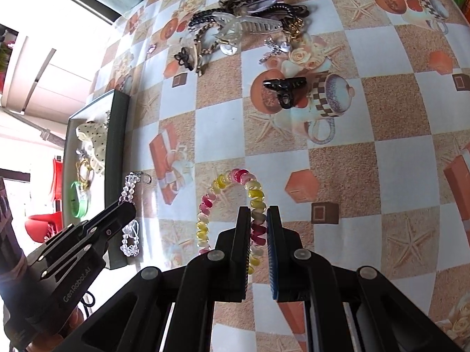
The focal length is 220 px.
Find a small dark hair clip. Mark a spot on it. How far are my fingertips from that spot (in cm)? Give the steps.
Where the fingertips would meet: pixel (258, 218), depth: about 12.9 cm
Small dark hair clip: pixel (284, 87), depth: about 20.0 cm
Ahead = object depth - fingertip depth = 20.0 - 12.9 = 7.1 cm
Right of the fingertips: about 2.6 cm
Down from the fingertips: about -10.6 cm
Total distance = sqrt(ahead^2 + right^2 + down^2) = sqrt(7.1^2 + 2.6^2 + (-10.6)^2) = 13.0 cm
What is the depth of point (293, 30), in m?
0.22
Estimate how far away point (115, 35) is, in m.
0.41
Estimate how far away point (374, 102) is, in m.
0.18
